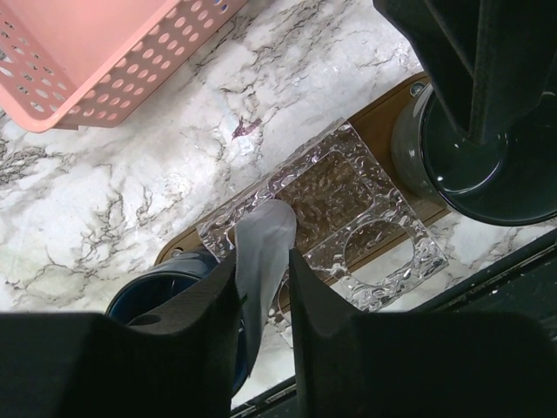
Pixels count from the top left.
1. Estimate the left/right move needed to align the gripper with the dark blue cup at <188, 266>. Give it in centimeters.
That's 4.8 cm left.
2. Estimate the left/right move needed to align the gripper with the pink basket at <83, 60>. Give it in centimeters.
That's 15.9 cm left.
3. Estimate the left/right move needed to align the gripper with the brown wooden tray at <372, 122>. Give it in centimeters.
That's 7.3 cm right.
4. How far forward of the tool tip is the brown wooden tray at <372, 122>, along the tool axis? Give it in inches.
5.1 in or so.
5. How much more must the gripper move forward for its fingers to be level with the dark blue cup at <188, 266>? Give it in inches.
0.9 in.
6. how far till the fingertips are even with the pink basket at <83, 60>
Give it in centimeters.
20.0 cm.
